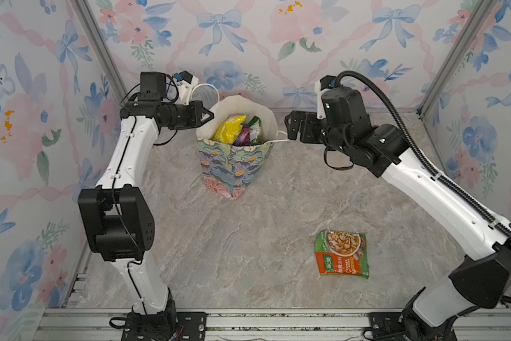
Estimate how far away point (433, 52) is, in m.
1.069
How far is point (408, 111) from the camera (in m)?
1.258
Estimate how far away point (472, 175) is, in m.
0.991
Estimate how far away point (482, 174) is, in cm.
94.6
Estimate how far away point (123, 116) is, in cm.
61.7
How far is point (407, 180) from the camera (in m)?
0.488
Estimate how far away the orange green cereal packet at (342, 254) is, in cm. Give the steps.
Actual size ≈ 11.8 cm
Endpoints: (340, 275), (343, 232)
Size in the image = √((343 − 340)² + (275 − 232)²) = 43 px
Focal length ≈ 310 px
Distance from the camera = focal length × actual size / size in the image = 310 × 11.8 / 43 = 85.1 cm
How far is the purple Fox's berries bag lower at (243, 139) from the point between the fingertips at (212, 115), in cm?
11.3
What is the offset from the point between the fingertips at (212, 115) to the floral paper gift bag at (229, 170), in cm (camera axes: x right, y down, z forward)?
4.7, 15.8, 0.1
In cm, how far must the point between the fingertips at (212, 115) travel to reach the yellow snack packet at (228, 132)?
6.9
